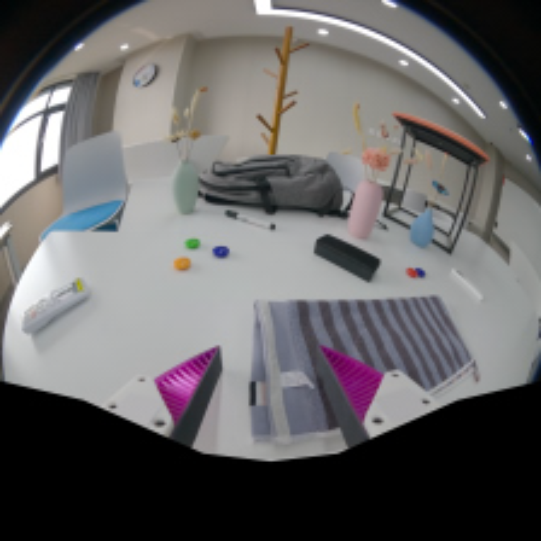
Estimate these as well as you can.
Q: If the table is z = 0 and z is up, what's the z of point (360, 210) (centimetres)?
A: It's 7.4 centimeters up.
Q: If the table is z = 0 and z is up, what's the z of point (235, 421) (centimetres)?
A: It's 0.0 centimeters up.
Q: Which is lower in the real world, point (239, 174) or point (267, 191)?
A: Point (267, 191) is lower.
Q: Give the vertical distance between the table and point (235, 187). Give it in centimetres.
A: It's 6.5 centimeters up.
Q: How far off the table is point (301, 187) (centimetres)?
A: It's 8.3 centimeters up.
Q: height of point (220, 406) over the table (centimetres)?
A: Its height is 0.0 centimeters.
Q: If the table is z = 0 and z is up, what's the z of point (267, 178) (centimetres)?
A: It's 9.4 centimeters up.
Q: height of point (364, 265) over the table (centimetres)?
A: Its height is 2.8 centimeters.
